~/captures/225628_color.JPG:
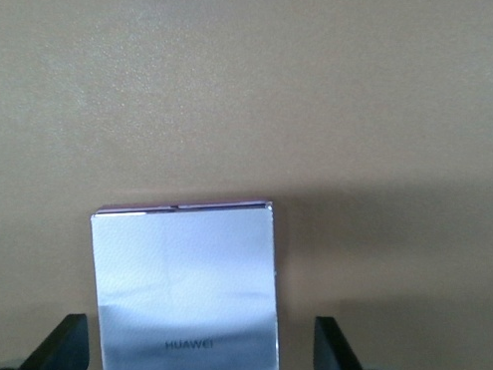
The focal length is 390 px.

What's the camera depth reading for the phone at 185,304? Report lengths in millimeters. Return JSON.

{"result_mm": 158}

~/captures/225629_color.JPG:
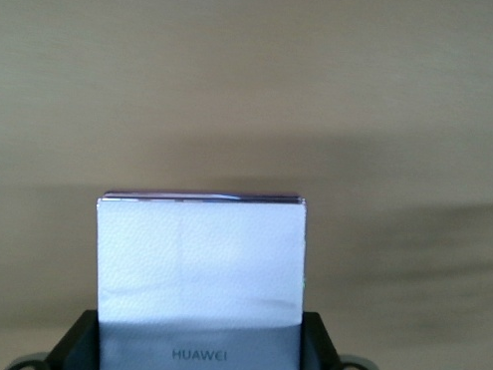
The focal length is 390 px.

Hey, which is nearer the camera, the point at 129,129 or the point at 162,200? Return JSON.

{"result": "point at 162,200"}

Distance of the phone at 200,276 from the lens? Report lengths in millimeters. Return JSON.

{"result_mm": 136}

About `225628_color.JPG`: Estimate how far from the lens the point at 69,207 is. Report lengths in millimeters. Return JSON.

{"result_mm": 170}

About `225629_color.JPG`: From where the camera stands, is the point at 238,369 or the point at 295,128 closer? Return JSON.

{"result": "point at 238,369"}

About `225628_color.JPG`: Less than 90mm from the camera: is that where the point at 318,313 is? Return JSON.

{"result": false}

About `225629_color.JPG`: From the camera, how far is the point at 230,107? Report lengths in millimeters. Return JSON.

{"result_mm": 234}

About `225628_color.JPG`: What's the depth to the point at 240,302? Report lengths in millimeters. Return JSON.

{"result_mm": 158}

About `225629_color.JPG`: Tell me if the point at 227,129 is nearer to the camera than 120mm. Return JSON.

{"result": false}

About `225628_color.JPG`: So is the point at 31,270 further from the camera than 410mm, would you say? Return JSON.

{"result": false}

